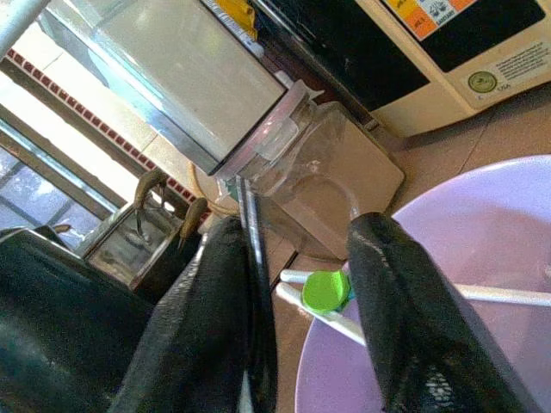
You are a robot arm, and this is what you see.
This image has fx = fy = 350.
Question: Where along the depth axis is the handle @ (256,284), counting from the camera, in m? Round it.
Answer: 0.08 m

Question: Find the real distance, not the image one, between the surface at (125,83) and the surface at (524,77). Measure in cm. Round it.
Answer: 30 cm

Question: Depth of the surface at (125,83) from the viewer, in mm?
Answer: 292 mm

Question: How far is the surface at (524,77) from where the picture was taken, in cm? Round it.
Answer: 23 cm

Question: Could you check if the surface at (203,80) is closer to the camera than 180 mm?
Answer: nope

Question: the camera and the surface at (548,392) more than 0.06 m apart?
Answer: yep

